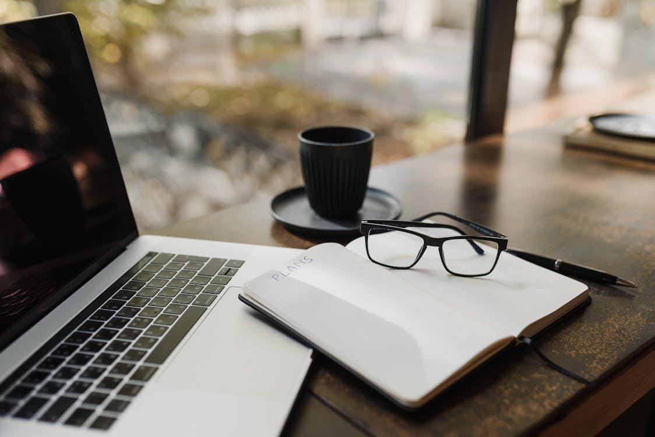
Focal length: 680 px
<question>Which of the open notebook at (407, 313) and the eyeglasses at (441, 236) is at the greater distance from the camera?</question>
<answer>The eyeglasses.</answer>
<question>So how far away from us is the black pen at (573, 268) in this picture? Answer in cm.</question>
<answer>64.6 cm.</answer>
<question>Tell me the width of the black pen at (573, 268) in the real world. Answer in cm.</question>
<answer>1.1 cm.</answer>
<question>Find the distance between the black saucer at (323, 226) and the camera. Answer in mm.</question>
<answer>734 mm.</answer>
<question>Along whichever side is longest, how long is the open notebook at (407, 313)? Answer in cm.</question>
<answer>27.5 cm.</answer>
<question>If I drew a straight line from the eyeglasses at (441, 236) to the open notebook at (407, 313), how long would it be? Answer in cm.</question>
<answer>15.7 cm.</answer>
